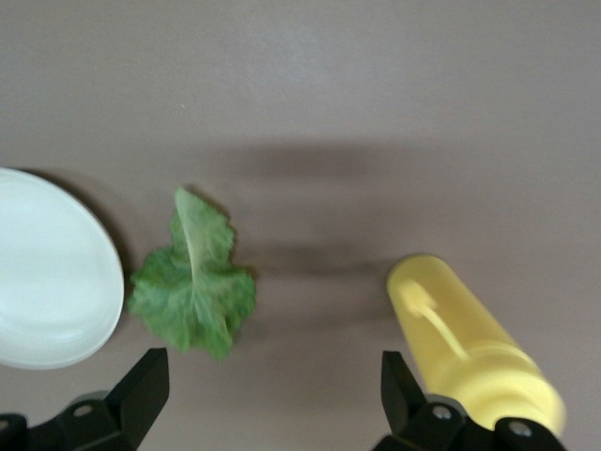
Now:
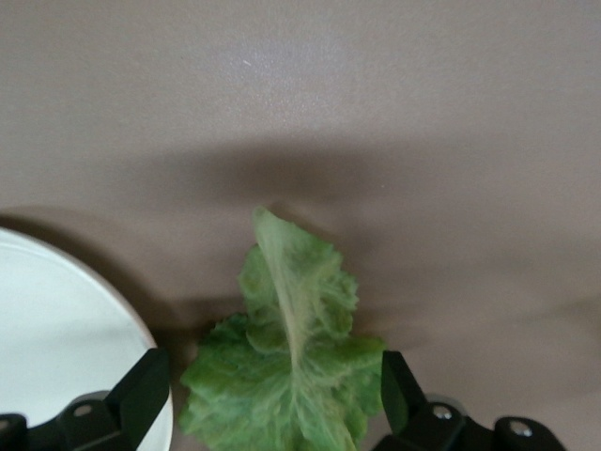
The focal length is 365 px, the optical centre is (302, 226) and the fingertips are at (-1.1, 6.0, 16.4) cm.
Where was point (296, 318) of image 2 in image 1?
[194, 248]
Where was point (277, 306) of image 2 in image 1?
[185, 240]
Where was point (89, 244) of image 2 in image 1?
[86, 193]
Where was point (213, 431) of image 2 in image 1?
[148, 313]
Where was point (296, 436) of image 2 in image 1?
[195, 321]
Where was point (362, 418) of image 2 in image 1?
[236, 317]
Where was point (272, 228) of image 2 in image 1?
[182, 197]
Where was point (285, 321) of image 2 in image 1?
[188, 249]
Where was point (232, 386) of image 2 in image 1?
[159, 283]
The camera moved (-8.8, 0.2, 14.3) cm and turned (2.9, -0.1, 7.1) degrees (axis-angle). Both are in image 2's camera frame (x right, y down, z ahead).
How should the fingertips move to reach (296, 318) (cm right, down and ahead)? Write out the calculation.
Same point in image 1: (194, 248)
Lens distortion: small
Without the rotation = (194, 248) rotated by (-2.9, 0.1, -7.1) degrees = (199, 280)
Parallax in x = 199 − 296 = -97 px
Pixels from centre = 199 − 302 = -103 px
Depth = (focal length × move right − pixels from centre × move ahead) ÷ parallax = (365 × (-8.8) − (-103) × 14.3) ÷ (-97) = (-3212 − (-1472.9)) ÷ (-97) = -1739.1 ÷ (-97) = 17.9 cm
Right of the camera = (x − centre x) × depth ÷ focal length = (296 − 302) × 17.9 ÷ 365 = -0.3 cm
Down from the camera = (y − centre y) × depth ÷ focal length = (318 − 226) × 17.9 ÷ 365 = 4.5 cm
Offset = (right, down, depth) − fingertips = (-0.3, 4.5, 17.9) − (-1.1, 6.0, 16.4) = (0.8, -1.5, 1.5) cm
Between the fingers? no
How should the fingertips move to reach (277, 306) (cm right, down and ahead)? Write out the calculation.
Same point in image 1: (185, 240)
Lens distortion: small
Without the rotation = (185, 240) rotated by (-2.9, 0.1, -7.1) degrees = (189, 273)
Parallax in x = 189 − 277 = -88 px
Pixels from centre = 189 − 302 = -113 px
Depth = (focal length × move right − pixels from centre × move ahead) ÷ parallax = (365 × (-8.8) − (-113) × 14.3) ÷ (-88) = (-3212 − (-1615.9)) ÷ (-88) = -1596.1 ÷ (-88) = 18.1 cm
Right of the camera = (x − centre x) × depth ÷ focal length = (277 − 302) × 18.1 ÷ 365 = -1.2 cm
Down from the camera = (y − centre y) × depth ÷ focal length = (306 − 226) × 18.1 ÷ 365 = 4.0 cm
Offset = (right, down, depth) − fingertips = (-1.2, 4.0, 18.1) − (-1.1, 6.0, 16.4) = (-0.1, -2.0, 1.7) cm
Between the fingers? no
